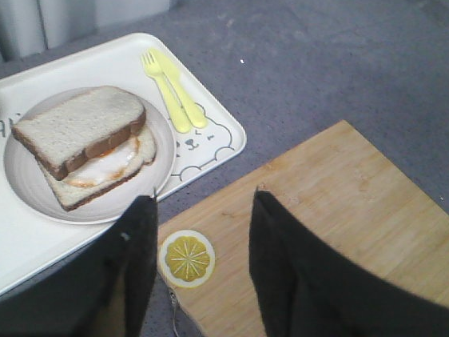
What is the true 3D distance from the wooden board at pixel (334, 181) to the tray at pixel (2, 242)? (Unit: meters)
roughly 0.383 m

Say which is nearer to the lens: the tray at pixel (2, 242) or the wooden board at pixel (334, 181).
the tray

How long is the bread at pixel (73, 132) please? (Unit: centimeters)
roughly 13.9 cm

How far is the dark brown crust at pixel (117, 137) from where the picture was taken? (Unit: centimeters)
roughly 44.6 cm

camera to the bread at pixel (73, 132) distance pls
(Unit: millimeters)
roughly 444 mm

